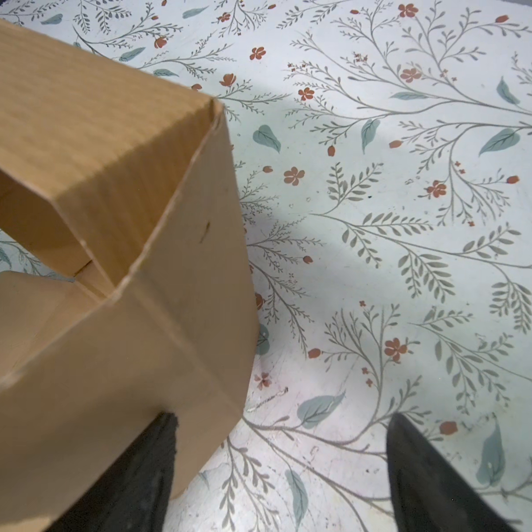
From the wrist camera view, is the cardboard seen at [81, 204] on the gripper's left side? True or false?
True

